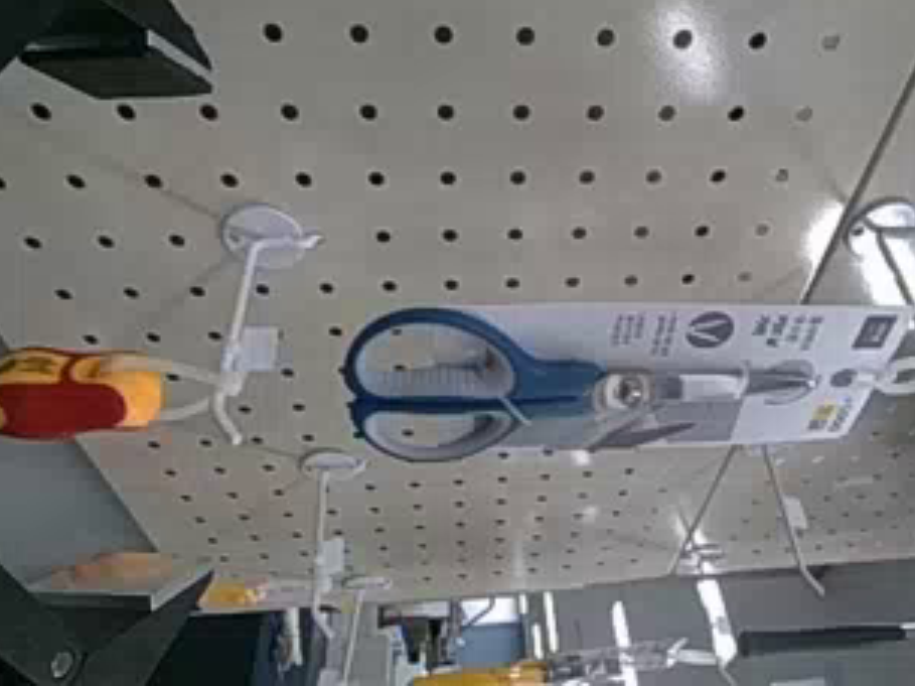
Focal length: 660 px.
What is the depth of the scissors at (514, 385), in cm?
23.9
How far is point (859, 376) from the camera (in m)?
0.253
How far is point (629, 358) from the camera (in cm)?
23.8
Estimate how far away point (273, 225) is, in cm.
27.4
